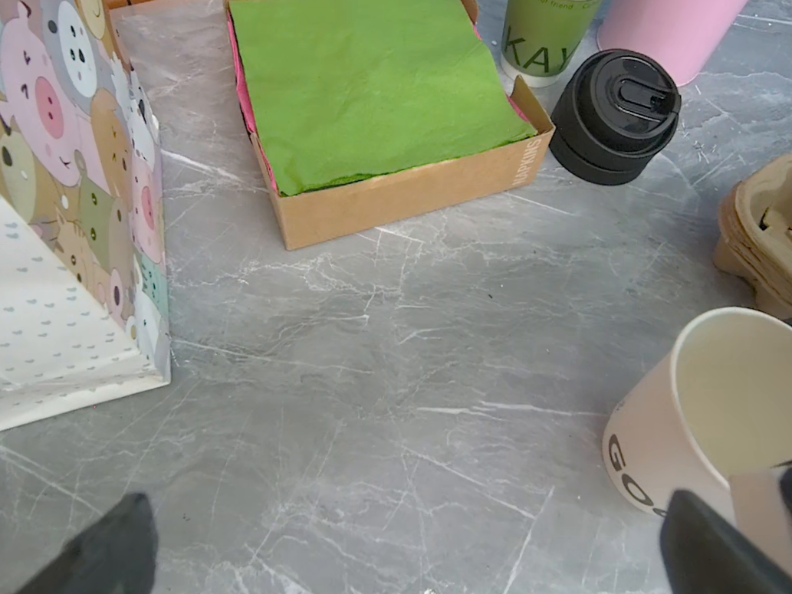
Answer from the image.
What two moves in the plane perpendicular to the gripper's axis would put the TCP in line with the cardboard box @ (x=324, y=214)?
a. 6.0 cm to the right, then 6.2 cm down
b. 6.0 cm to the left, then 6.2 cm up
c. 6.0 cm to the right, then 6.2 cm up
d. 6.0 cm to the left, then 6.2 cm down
d
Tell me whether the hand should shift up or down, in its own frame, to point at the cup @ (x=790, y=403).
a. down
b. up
a
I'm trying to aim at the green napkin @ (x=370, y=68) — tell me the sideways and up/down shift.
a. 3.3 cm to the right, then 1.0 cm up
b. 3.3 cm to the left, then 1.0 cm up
b
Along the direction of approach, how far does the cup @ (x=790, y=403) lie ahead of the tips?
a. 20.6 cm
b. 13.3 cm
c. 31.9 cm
b
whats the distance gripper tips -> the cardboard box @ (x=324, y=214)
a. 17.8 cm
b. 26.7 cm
b
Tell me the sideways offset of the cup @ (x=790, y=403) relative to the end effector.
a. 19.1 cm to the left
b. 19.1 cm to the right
b
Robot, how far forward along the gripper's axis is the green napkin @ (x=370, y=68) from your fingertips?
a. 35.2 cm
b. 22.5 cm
a
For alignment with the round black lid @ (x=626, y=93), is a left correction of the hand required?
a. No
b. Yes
a
